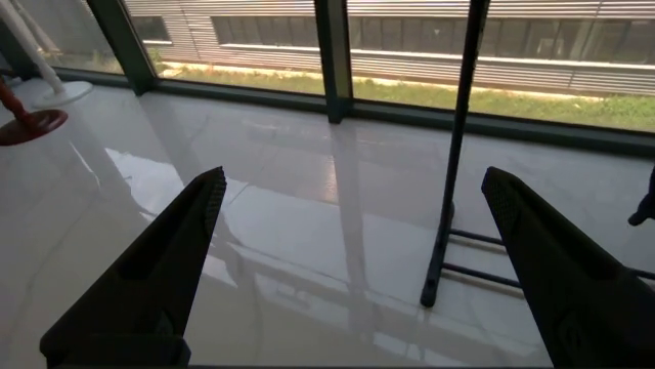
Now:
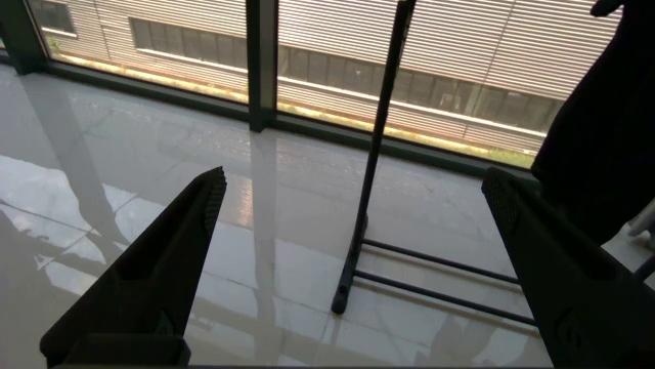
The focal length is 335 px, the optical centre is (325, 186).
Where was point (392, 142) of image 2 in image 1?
[477, 119]
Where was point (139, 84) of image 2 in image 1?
[227, 89]
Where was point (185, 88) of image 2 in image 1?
[266, 87]
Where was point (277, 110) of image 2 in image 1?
[354, 97]
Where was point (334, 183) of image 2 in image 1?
[416, 170]
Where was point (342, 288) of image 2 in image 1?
[430, 282]
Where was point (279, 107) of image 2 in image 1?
[356, 89]
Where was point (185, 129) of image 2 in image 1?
[271, 128]
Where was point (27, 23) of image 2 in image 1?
[135, 47]
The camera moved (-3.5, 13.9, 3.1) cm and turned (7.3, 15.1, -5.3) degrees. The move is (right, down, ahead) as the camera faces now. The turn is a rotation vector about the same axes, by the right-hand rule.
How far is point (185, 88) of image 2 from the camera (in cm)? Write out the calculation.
Same point in image 1: (266, 87)
Lens distortion: small
Corrected for the turn = (266, 87) rotated by (-7.3, -15.1, 5.3) degrees = (180, 117)
Shift in y = 117 - 88 = 29 px
Pixels from centre = 117 - 186 = -69 px
Depth = (focal length * move down - pixels from centre * move ahead) / shift = (335 * 13.9 - (-69) * 3.1) / 29 = (4656.5 - (-213.9)) / 29 = 4870.4 / 29 = 167.9 cm
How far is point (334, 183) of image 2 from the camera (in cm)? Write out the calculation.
Same point in image 1: (416, 170)
Lens distortion: small
Corrected for the turn = (416, 170) rotated by (-7.3, -15.1, 5.3) degrees = (325, 217)
Shift in y = 217 - 183 = 34 px
Pixels from centre = 217 - 186 = 31 px
Depth = (focal length * move down - pixels from centre * move ahead) / shift = (335 * 13.9 - 31 * 3.1) / 34 = (4656.5 - 96.1) / 34 = 4560.4 / 34 = 134.1 cm
